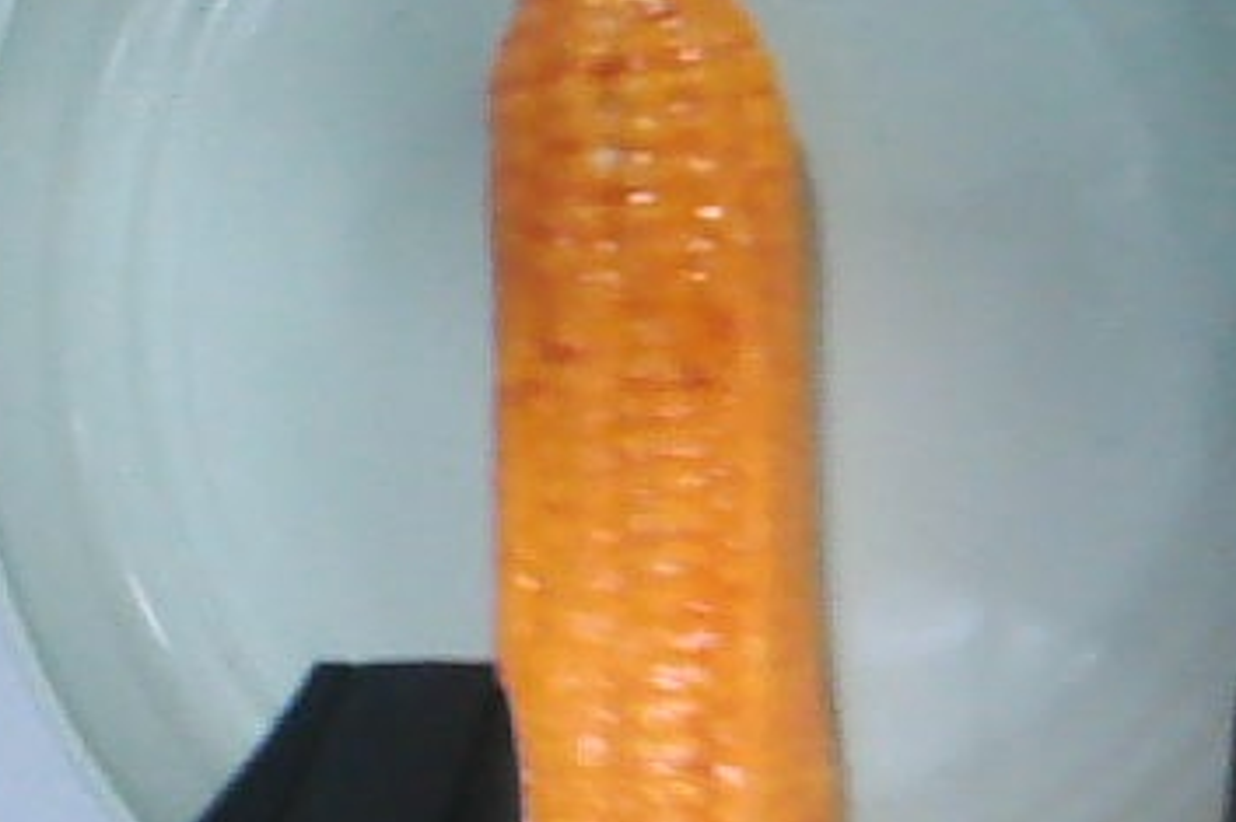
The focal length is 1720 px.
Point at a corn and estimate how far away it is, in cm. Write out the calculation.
Pixel: (653, 257)
Edge pixels: (497, 488), (808, 472)
Size in pixels = √((808 − 497)² + (488 − 472)²) = 311 px
Real size ≈ 3.6 cm
Distance from the camera = focal length × real size ÷ size in pixels = 1720 × 3.6 ÷ 311 = 19.9 cm
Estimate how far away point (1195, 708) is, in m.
0.21
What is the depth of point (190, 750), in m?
0.23
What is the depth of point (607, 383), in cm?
19.4
